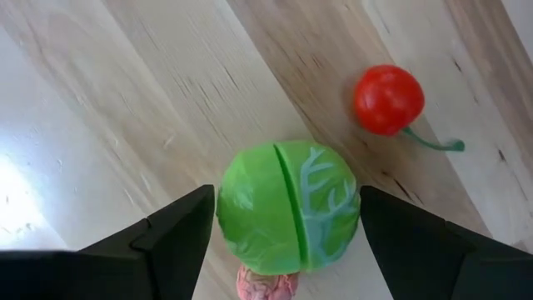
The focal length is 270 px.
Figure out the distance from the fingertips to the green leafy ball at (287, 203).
Distance from the claw tips to the green leafy ball at (287, 203) is estimated at 25 mm.
